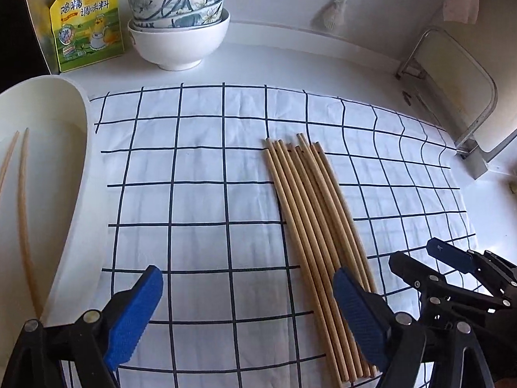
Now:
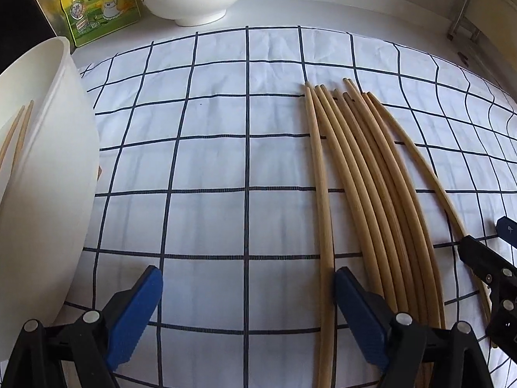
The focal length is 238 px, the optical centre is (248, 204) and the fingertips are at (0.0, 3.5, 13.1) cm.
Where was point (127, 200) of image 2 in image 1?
[136, 231]
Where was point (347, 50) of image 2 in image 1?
[302, 107]
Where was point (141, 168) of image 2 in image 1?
[144, 206]
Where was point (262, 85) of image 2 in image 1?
[234, 139]
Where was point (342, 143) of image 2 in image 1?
[293, 188]
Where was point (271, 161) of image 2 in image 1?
[243, 203]
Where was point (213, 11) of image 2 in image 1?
[193, 60]
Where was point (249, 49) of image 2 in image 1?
[225, 106]
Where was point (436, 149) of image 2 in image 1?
[367, 186]
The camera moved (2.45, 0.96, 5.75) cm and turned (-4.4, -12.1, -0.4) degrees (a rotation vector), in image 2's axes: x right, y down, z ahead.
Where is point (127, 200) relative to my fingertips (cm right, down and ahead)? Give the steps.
In image 1: (136, 231)
Lens distortion: noticeable, but triangulation still works here
With the camera's turn undone = (136, 231) rotated by (4.4, 12.1, 0.4) degrees = (193, 211)
Parallax in x = 193 - 127 = 66 px
Pixels from centre = 193 - 248 = -55 px
Depth = (focal length × move right - pixels from centre × move ahead) / parallax = (238 × 2.45 - (-55) × 5.75) / 66 = (583.1 - (-316.25)) / 66 = 899.35 / 66 = 13.6 cm
Right of the camera ≈ -7.5 cm
Down from the camera ≈ -0.2 cm
From the fingertips = (right, down, depth) - fingertips = (-7.5, -0.2, 13.6) - (0.0, 3.5, 13.1) = (-7.5, -3.7, 0.5) cm
Would closing now pinch that exact spot? no
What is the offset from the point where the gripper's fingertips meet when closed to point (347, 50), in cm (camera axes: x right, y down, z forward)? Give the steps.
In image 1: (302, 107)
Lens distortion: too large to triangulate
Depth ≈ 16.6 cm
Right of the camera ≈ 8.9 cm
Down from the camera ≈ -13.7 cm
From the fingertips = (right, down, depth) - fingertips = (8.9, -13.7, 16.6) - (0.0, 3.5, 13.1) = (8.9, -17.2, 3.5) cm
Would closing now pinch that exact spot? no
